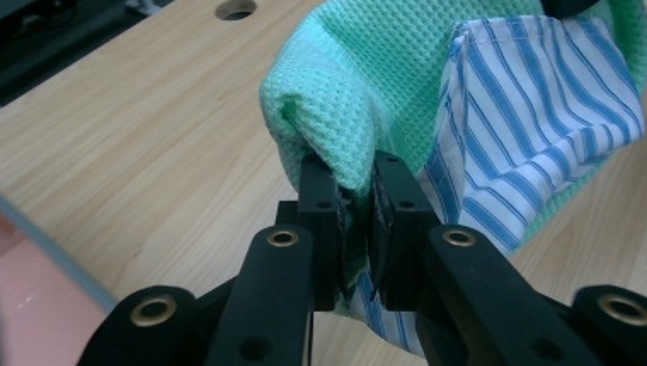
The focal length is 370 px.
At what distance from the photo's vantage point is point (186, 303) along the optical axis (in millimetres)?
61

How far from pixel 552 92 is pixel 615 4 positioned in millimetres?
56

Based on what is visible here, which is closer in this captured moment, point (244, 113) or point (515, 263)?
point (515, 263)

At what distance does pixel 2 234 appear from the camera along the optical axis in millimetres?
266

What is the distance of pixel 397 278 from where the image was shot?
0.272ft

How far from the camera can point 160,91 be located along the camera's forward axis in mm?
361

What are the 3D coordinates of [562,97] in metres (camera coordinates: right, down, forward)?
(0.079, -0.028, 0.122)

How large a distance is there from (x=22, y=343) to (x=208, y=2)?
0.396 m

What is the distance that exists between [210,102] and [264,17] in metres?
0.143

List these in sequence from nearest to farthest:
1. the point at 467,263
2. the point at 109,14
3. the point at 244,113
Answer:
1. the point at 467,263
2. the point at 244,113
3. the point at 109,14

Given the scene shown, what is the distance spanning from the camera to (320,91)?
0.097m

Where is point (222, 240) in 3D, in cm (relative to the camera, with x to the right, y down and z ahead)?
(-7.1, 4.1, 25.9)

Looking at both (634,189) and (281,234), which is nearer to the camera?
(281,234)

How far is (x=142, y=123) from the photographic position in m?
0.336

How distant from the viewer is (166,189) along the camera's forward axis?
28.9cm

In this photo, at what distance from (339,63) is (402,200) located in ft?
0.172

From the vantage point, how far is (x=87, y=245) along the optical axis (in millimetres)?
264

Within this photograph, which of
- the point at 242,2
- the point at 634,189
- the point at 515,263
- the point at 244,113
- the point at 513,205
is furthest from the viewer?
the point at 242,2

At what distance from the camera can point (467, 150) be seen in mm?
109

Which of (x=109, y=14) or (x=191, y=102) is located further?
(x=109, y=14)

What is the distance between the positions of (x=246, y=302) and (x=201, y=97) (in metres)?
0.326

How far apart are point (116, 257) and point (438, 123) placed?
0.791 ft

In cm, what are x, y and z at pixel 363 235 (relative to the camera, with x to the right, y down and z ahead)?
(1.1, 1.5, 10.4)
